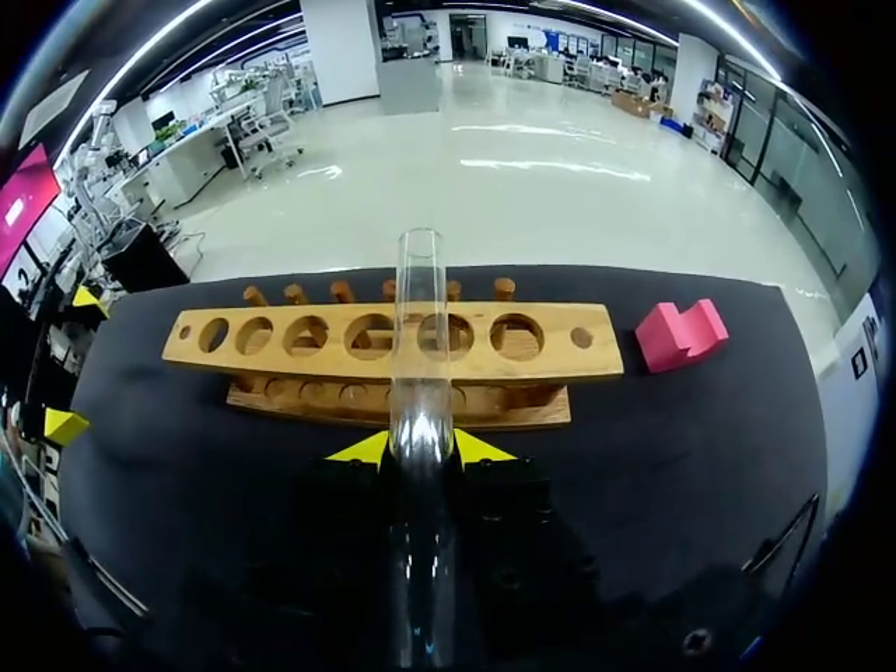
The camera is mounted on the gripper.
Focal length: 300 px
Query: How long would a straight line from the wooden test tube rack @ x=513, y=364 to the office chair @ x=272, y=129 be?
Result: About 311.8 cm, straight-line.
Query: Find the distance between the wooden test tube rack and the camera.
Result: 10.7 cm or so.
